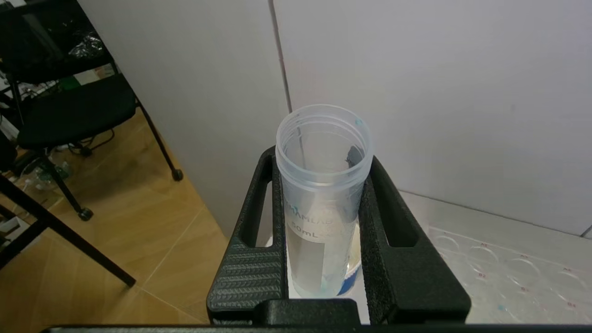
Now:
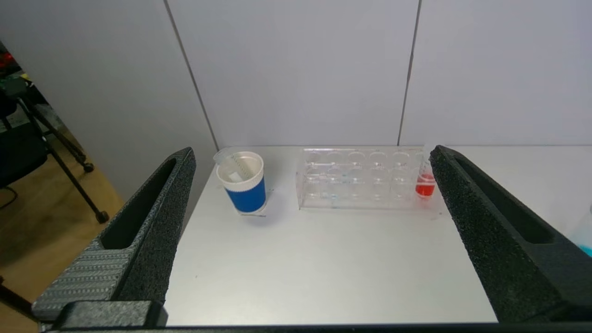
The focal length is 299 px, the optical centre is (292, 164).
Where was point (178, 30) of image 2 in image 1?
[273, 16]
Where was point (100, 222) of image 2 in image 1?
[174, 179]
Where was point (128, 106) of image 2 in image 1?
[202, 96]
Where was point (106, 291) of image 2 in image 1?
on the gripper
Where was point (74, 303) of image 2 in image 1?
on the gripper
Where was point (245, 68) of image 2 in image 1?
[359, 84]
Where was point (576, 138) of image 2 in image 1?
out of view
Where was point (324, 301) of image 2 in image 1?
out of view
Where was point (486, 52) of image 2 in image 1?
out of view
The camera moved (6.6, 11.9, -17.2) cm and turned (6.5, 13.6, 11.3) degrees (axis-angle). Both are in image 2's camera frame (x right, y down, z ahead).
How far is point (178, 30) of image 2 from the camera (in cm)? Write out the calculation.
Match in image 1: (273, 16)
Lens distortion: small
Without the rotation = (273, 16) rotated by (-6.5, -13.6, -11.3) degrees = (176, 63)
Shift in y = 63 − 30 = 33 px
Pixels from centre = 63 − 164 = -101 px
Depth = (focal length × move down − pixels from centre × move ahead) / shift = (299 × 11.9 − (-101) × (-17.2)) / 33 = (3558.1 − 1737.2) / 33 = 1820.9 / 33 = 55.2 cm
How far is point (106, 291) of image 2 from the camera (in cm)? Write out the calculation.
Match in image 1: it moves with the camera, so can't triangulate
Depth ≈ 6.3 cm
